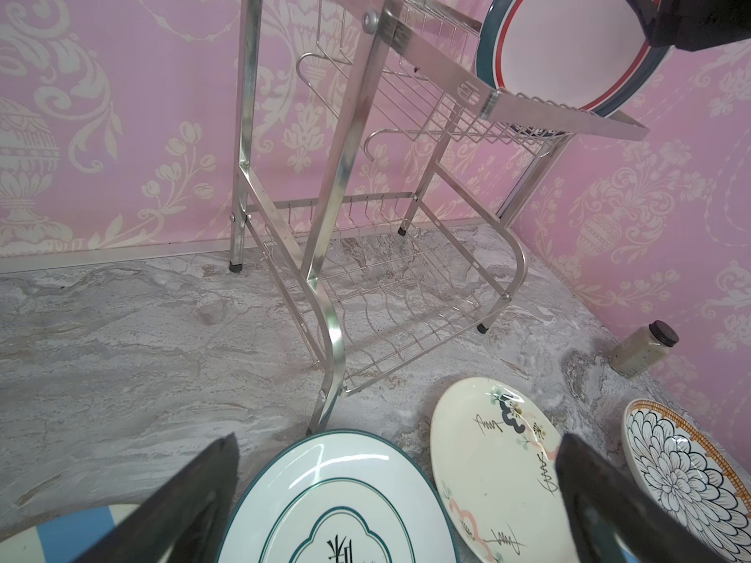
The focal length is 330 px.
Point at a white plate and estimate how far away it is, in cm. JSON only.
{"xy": [340, 503], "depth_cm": 29.9}
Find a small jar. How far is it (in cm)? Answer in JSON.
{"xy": [646, 346], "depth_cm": 55.8}
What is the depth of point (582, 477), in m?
0.084
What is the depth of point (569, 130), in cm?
20.1
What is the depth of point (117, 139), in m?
0.338
